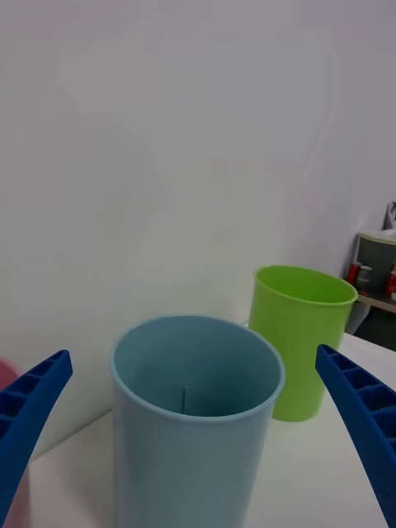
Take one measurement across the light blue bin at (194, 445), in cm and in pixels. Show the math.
Physical size: about 13.4 cm
Edges: (113, 421), (268, 421)
Apparent size = 268 - 113 = 155 px
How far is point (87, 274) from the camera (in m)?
0.41
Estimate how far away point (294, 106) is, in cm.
69.0
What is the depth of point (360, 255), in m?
1.51
